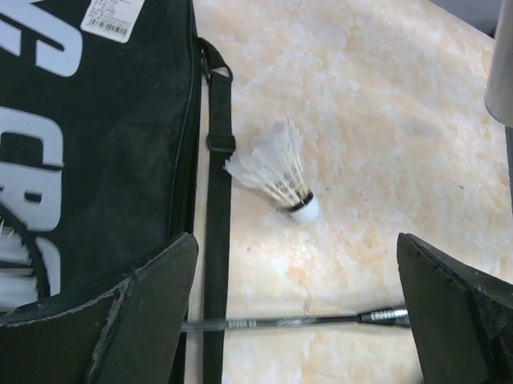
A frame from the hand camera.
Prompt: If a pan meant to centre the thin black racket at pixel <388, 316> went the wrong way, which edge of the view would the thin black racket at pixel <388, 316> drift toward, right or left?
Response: Right

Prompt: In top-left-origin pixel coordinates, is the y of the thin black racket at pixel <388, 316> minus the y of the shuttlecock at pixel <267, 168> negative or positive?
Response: Positive

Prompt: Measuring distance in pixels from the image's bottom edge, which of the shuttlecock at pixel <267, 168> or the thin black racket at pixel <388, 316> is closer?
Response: The thin black racket

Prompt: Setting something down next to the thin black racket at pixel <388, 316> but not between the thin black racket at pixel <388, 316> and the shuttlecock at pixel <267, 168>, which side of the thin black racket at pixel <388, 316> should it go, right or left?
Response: Right

